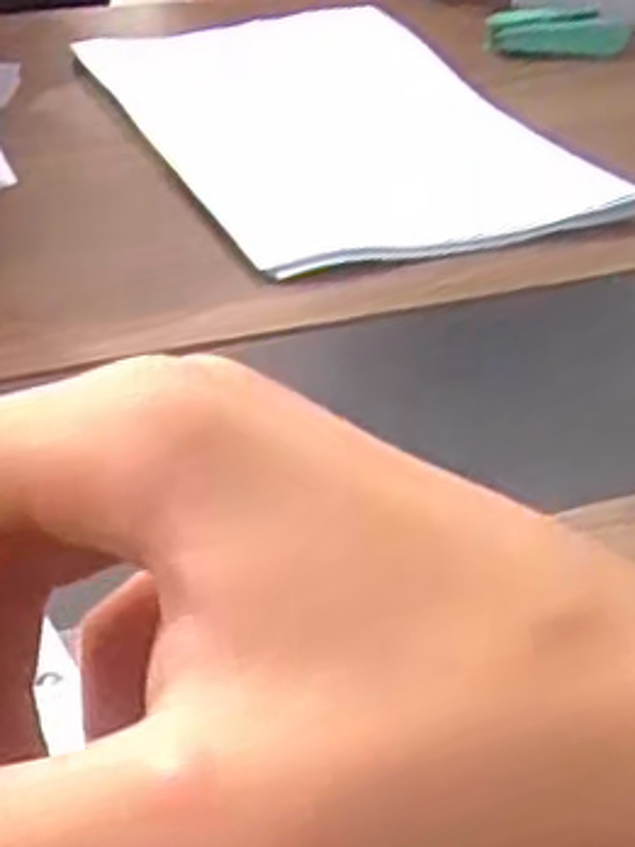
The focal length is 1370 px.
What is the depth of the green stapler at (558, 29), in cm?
96.6
